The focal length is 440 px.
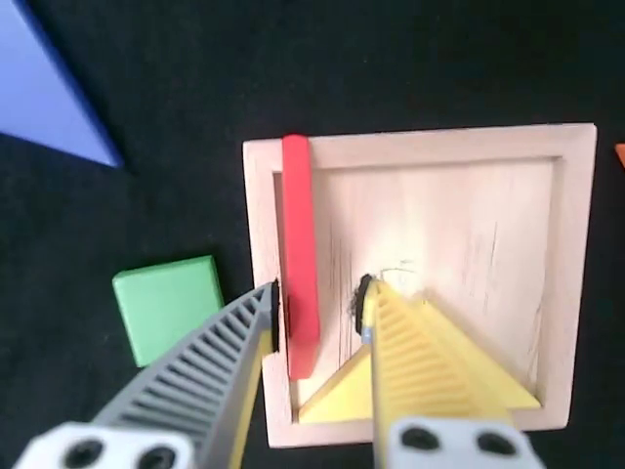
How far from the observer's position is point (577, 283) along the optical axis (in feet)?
0.54

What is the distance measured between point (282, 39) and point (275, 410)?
0.13m

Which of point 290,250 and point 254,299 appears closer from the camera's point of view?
point 254,299

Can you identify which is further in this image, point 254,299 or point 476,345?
point 476,345

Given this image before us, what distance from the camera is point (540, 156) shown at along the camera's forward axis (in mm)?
154

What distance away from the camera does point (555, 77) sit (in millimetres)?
151

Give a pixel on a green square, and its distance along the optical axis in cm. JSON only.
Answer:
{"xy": [167, 306], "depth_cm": 15.4}

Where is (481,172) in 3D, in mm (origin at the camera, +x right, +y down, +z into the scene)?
(63, -20, 155)

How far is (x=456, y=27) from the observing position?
0.479 ft

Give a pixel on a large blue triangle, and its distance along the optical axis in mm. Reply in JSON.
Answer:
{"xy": [49, 97], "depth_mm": 140}

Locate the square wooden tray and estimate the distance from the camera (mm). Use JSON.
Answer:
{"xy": [578, 284], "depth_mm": 165}

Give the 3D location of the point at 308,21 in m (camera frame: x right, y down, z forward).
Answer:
(0.002, -0.067, 0.144)

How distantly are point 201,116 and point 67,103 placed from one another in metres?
0.04

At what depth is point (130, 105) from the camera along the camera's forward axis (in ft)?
0.48

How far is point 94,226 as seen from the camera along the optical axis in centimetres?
15.5

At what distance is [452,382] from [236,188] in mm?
95

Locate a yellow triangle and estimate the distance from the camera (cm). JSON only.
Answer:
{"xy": [469, 376], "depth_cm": 9.0}

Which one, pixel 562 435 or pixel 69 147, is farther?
pixel 562 435

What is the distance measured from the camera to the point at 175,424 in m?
0.08

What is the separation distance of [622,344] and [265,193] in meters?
0.15

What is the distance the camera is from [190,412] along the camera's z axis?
3.21 inches
